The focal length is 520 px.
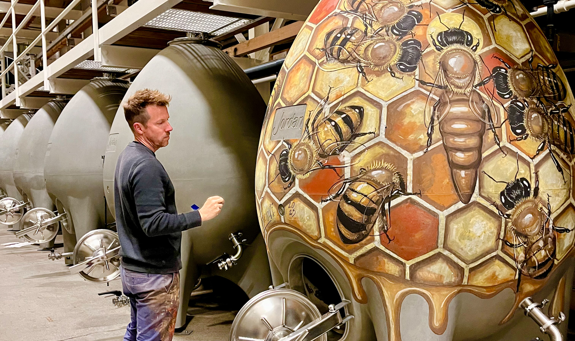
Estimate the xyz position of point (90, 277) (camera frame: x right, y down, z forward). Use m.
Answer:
(-1.75, 0.95, 4.63)

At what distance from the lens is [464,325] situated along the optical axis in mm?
2230

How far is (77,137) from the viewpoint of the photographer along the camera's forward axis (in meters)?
5.98

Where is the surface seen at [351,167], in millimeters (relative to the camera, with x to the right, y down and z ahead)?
(271, -14, 2225)

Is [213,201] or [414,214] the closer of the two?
[414,214]

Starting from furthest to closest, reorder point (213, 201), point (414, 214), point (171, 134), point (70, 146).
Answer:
point (70, 146) > point (171, 134) > point (213, 201) > point (414, 214)

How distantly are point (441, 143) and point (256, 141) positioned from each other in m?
1.97

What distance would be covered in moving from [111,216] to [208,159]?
2.85 meters

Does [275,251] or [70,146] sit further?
[70,146]

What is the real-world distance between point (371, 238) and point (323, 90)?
71 cm

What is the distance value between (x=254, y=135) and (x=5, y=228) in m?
9.06

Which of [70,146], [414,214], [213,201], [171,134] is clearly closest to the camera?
[414,214]

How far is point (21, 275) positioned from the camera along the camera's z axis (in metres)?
6.21

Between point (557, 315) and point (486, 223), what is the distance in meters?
0.75

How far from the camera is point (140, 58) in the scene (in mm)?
5316

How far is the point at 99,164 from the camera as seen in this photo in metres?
5.84

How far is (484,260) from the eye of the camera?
83.0 inches

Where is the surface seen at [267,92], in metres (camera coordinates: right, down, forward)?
(-0.23, -0.93, 6.22)

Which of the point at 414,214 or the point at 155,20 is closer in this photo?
the point at 414,214

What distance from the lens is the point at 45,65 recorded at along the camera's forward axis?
7074 millimetres

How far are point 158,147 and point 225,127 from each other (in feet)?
4.12

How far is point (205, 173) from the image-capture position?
3.70 meters

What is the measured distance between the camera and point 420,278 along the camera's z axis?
214cm
